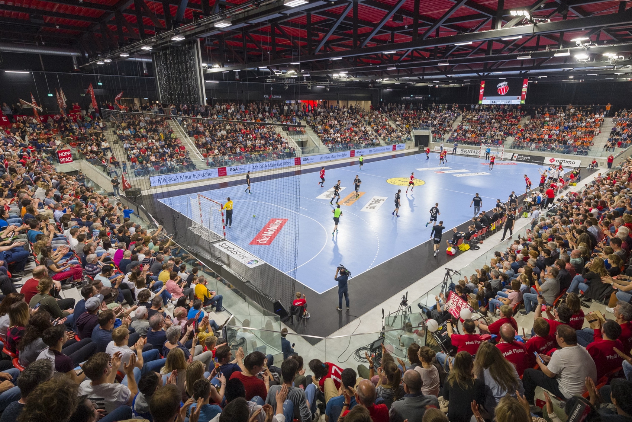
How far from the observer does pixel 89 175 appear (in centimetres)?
2245

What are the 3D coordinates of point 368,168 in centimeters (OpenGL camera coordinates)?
(536, 416, -3203)

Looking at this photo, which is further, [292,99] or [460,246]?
[292,99]

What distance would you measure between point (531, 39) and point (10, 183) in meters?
21.5

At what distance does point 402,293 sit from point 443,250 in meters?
3.93

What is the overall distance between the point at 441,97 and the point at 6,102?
47.1m

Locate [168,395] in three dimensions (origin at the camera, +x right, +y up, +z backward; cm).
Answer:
(-105, -134, -254)

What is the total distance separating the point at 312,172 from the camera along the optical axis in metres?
30.5

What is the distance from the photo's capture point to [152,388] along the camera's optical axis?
3.29 metres

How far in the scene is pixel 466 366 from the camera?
3.26 metres

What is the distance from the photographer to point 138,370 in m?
4.36

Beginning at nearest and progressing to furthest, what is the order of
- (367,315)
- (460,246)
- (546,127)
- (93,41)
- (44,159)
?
(367,315) → (460,246) → (93,41) → (44,159) → (546,127)

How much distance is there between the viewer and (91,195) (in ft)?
47.7

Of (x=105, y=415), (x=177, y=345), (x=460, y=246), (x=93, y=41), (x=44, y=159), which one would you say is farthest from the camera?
(x=44, y=159)

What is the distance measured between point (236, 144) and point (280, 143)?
3.74m

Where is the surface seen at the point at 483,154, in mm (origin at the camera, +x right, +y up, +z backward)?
(20240, 6771, -38023)

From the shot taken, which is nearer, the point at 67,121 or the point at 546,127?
the point at 67,121

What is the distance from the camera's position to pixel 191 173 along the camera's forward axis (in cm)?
2312

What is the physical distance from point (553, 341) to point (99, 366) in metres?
5.19

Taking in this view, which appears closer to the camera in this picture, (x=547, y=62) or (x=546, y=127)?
(x=547, y=62)

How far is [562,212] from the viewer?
11.6m

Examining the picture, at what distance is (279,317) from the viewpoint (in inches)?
322

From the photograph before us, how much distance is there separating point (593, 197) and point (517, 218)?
4.41 metres
